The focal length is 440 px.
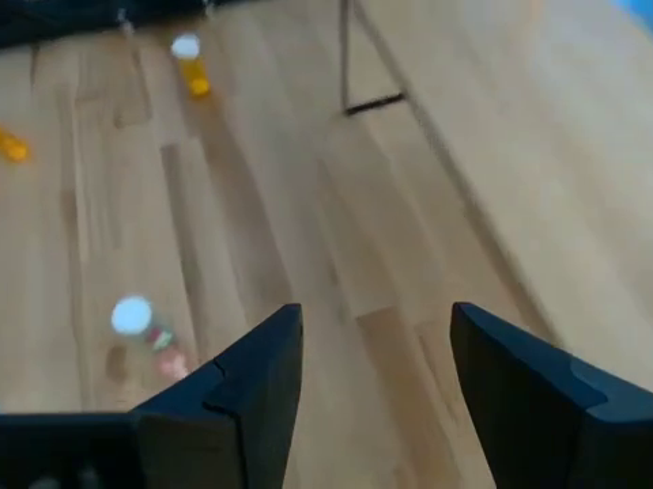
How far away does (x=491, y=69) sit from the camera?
30.9cm

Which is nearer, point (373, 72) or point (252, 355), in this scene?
point (252, 355)

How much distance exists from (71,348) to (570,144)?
0.409 m

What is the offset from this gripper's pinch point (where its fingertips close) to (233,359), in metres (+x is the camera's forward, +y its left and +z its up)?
(-0.034, 0.030, -0.001)

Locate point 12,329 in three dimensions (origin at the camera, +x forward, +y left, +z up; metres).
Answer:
(0.381, 0.267, -0.072)

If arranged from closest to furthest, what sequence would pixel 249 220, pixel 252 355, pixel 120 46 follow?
pixel 252 355 < pixel 249 220 < pixel 120 46

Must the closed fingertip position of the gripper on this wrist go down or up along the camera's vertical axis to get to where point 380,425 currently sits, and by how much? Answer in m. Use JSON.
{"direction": "down", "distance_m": 0.120}

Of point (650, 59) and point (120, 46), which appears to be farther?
point (120, 46)

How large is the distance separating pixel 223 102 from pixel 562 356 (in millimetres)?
495

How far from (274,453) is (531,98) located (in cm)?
29.6

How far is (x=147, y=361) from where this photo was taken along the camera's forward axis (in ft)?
1.193

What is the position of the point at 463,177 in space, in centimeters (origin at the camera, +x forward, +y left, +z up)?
(26.5, -8.3, 4.1)

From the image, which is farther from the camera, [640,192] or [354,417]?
[354,417]

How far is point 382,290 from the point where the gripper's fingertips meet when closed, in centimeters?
28.3

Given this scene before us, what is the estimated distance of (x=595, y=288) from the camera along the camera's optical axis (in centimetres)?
22.6

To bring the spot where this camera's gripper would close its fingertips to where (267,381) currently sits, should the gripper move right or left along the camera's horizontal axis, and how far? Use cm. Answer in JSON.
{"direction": "left", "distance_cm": 2.4}

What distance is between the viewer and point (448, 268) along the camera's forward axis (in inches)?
15.64

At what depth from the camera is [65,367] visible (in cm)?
36.4

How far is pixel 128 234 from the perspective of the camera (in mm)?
424

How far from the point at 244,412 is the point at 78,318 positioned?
38.3cm

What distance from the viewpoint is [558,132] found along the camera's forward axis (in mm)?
280

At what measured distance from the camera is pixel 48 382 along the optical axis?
1.175ft

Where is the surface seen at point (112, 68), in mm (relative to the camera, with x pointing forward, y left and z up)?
(540, 259, 214)

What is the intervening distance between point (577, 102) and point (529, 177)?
7.8cm

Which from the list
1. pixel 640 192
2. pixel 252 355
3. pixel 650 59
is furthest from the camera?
pixel 650 59

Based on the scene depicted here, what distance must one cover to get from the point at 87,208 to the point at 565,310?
425 millimetres

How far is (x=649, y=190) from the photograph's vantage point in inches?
10.05
